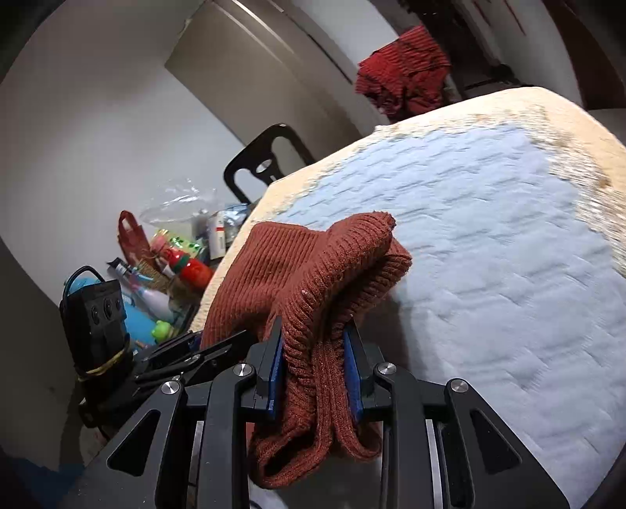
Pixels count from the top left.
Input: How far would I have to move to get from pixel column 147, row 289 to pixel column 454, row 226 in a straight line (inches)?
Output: That's roughly 28.5 in.
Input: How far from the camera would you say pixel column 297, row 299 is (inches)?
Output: It's 4.0 in away.
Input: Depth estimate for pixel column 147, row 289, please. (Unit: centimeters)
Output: 57.7 cm from the camera.
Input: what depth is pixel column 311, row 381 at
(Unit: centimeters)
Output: Around 9.1 cm.
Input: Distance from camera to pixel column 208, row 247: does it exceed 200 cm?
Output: No.
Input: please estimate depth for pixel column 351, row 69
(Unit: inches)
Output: Close to 41.0 in.
